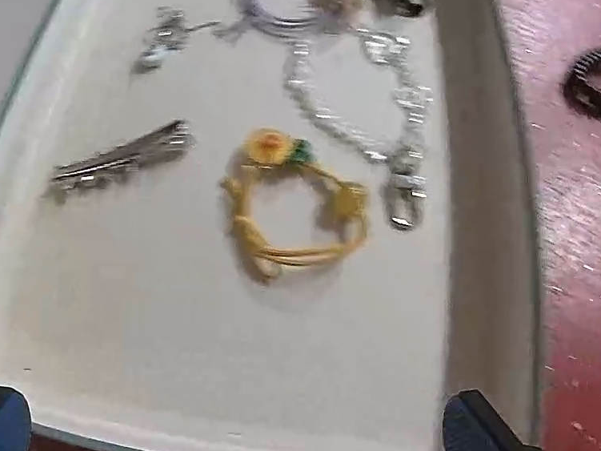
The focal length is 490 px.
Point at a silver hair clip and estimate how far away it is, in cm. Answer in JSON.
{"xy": [121, 167], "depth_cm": 20.3}
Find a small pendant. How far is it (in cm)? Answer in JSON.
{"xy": [161, 47], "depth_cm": 22.1}
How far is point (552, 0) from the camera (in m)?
0.230
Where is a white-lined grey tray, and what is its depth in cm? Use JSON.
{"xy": [517, 151], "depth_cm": 16.6}
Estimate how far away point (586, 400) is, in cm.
15.5
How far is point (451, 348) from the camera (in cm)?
16.8
